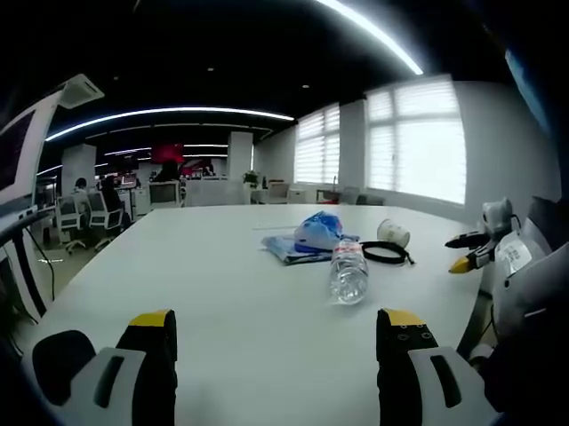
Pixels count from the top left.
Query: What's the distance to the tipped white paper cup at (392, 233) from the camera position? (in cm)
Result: It's about 45.2 cm away.
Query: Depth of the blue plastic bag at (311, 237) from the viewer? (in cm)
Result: Estimated at 40.0 cm.
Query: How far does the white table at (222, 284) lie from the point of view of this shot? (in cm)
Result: Maybe 26.8 cm.
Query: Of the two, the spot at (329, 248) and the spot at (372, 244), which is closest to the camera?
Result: the spot at (329, 248)
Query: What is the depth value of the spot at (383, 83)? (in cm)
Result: 214.1 cm or so.
